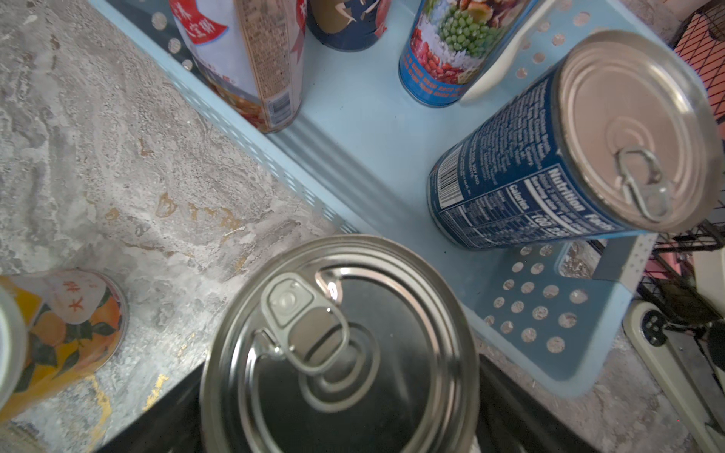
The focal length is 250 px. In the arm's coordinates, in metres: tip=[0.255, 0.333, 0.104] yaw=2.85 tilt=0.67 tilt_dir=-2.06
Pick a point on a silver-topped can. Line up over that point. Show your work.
Silver-topped can: at (597, 156)
Going straight down, the gripper lands at: (331, 323)
Offset right in the picture ≈ 0.100 m
Offset up in the picture ≈ 0.077 m
Picture right, in the arm's axes = (cos(yaw), sin(yaw)) = (cos(2.85), sin(2.85)) = (-0.958, 0.287)
Picture up, in the arm's axes = (-sin(yaw), cos(yaw)) = (-0.287, -0.958)
Move = offset right · picture right + offset up · picture up = 0.100 · (-0.958, 0.287) + 0.077 · (-0.287, -0.958) = (-0.118, -0.045) m
New position = tip + move = (0.255, 0.333) + (-0.118, -0.045) = (0.137, 0.288) m
Distance to move = √((-0.118)² + (-0.045)²) = 0.126 m
Lined up before moving (within 0.02 m)? 0.126 ≥ 0.02, so no
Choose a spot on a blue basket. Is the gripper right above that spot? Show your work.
Blue basket: at (361, 133)
Going straight down, the gripper lands at: (331, 323)
Offset right in the picture ≈ 0.022 m
Offset up in the picture ≈ 0.140 m
Picture right, in the arm's axes = (cos(yaw), sin(yaw)) = (cos(2.85), sin(2.85)) = (-0.958, 0.287)
Picture up, in the arm's axes = (-sin(yaw), cos(yaw)) = (-0.287, -0.958)
Move = offset right · picture right + offset up · picture up = 0.022 · (-0.958, 0.287) + 0.140 · (-0.287, -0.958) = (-0.061, -0.128) m
New position = tip + move = (0.255, 0.333) + (-0.061, -0.128) = (0.194, 0.205) m
Distance to move = √((-0.061)² + (-0.128)²) = 0.142 m
Lined up (within 0.02 m)? 0.142 ≥ 0.02, so no
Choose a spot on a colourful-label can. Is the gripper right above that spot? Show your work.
Colourful-label can: at (346, 24)
Going straight down, the gripper lands at: (331, 323)
Offset right in the picture ≈ 0.004 m
Offset up in the picture ≈ 0.205 m
Picture right, in the arm's axes = (cos(yaw), sin(yaw)) = (cos(2.85), sin(2.85)) = (-0.958, 0.287)
Picture up, in the arm's axes = (-sin(yaw), cos(yaw)) = (-0.287, -0.958)
Move = offset right · picture right + offset up · picture up = 0.004 · (-0.958, 0.287) + 0.205 · (-0.287, -0.958) = (-0.063, -0.195) m
New position = tip + move = (0.255, 0.333) + (-0.063, -0.195) = (0.192, 0.138) m
Distance to move = √((-0.063)² + (-0.195)²) = 0.205 m
Lined up (within 0.02 m)? 0.205 ≥ 0.02, so no
